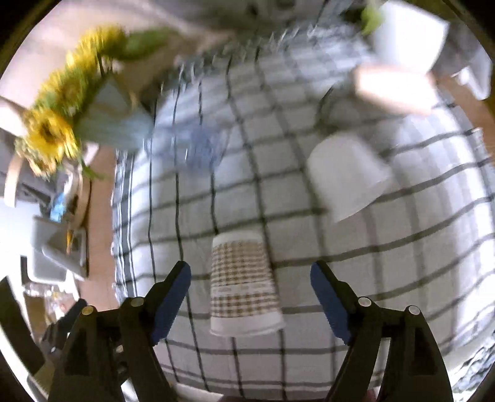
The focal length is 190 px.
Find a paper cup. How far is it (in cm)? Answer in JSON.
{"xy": [244, 297], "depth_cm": 14.7}
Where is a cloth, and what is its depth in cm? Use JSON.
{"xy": [408, 229], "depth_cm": 15.0}
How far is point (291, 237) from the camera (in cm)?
19.5
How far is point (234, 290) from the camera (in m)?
0.152
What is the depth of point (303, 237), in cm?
19.1
